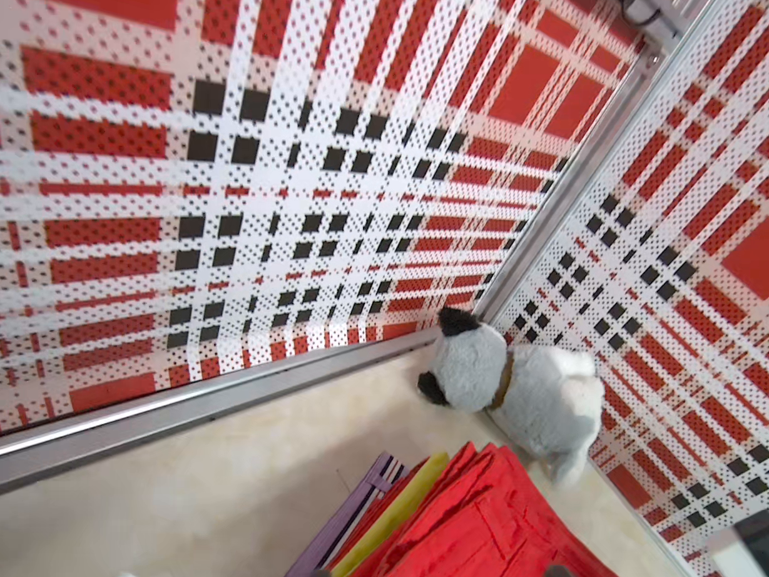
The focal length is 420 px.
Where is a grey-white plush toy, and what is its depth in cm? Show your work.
Location: (540, 390)
Edges: (430, 370), (598, 427)
Span in pixels = √((598 - 430)² + (427 - 370)²) = 177 px
Physical span ≈ 22.2 cm
Distance = focal length × physical span / span in pixels = 420 × 22.2 / 177 = 52.7 cm
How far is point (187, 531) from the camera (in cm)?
35.3
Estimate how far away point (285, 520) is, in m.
0.391
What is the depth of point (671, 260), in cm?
57.8
